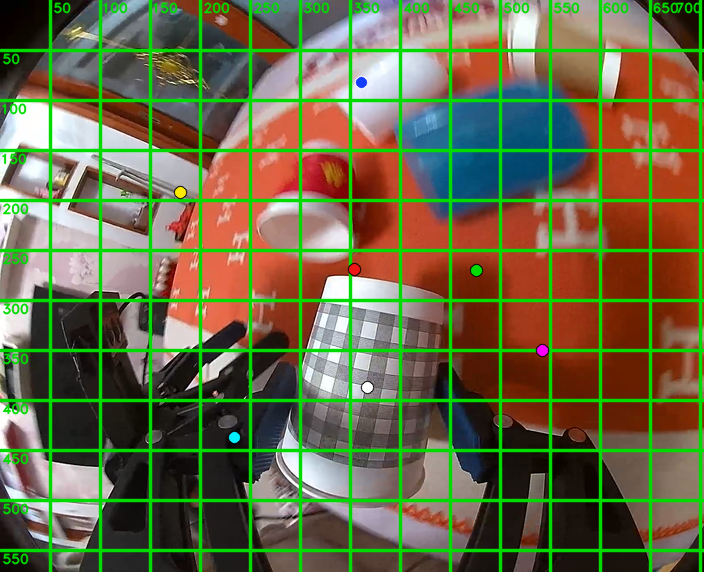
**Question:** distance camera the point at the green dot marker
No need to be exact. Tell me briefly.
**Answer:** 152 millimetres, roughly.

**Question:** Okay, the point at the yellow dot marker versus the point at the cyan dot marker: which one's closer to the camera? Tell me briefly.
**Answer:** Going with the point at the cyan dot marker.

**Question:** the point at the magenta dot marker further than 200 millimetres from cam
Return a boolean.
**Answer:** False

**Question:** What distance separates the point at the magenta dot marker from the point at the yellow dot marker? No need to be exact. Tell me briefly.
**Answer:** Best guess: 1850 millimetres.

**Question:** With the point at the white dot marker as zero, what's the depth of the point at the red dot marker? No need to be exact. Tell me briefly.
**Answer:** Looks like 113 millimetres.

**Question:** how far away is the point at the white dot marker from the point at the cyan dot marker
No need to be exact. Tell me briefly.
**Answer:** About 48 millimetres.

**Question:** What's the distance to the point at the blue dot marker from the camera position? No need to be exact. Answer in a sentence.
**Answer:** Its depth is about 169 millimetres.

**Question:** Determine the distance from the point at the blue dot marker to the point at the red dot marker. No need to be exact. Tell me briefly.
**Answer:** About 161 millimetres, straight-line.

